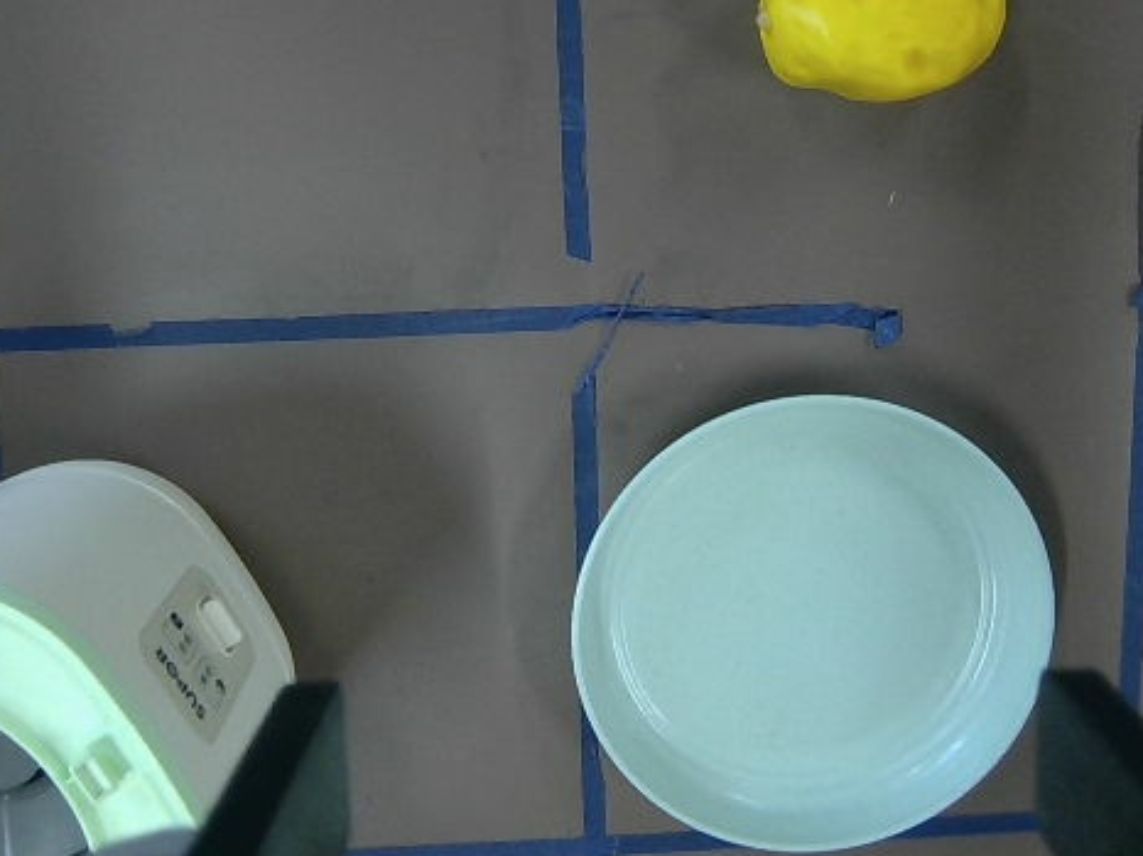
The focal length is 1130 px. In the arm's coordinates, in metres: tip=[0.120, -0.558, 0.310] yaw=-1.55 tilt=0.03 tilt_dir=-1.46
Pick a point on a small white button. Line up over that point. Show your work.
Small white button: at (214, 614)
Spot straight below the gripper: (607, 362)
Offset right in the image ≈ -0.143 m
Offset up in the image ≈ -0.075 m
Image right, in the arm's axes = (cos(yaw), sin(yaw)) = (cos(-1.55), sin(-1.55)) = (0.021, -1.000)
Image up, in the arm's axes = (-sin(yaw), cos(yaw)) = (1.000, 0.021)
Move = offset right × image right + offset up × image up = -0.143 × (0.021, -1.000) + (-0.075) × (1.000, 0.021) = (-0.078, 0.141) m
Target = tip + move = (0.120, -0.558) + (-0.078, 0.141) = (0.042, -0.417) m
Length of the move = √((-0.078)² + 0.141²) = 0.161 m
Lined up before the move (within 0.02 m)? 0.161 ≥ 0.02, so no
